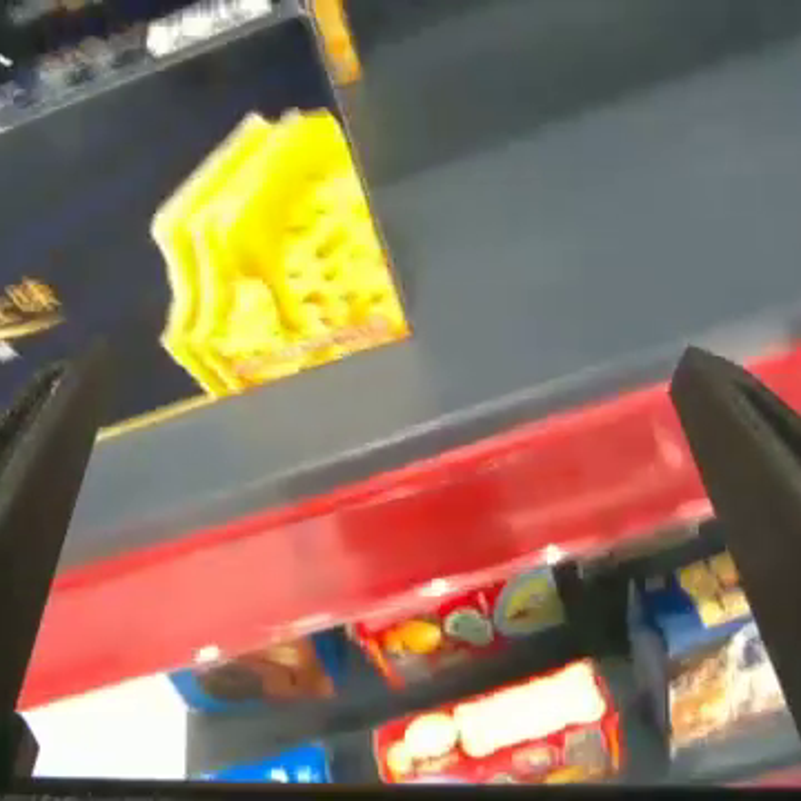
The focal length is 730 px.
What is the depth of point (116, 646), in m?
0.233
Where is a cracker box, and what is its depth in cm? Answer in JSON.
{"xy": [426, 641], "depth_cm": 52.3}
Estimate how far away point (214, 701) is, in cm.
56.7
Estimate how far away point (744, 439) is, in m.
0.101
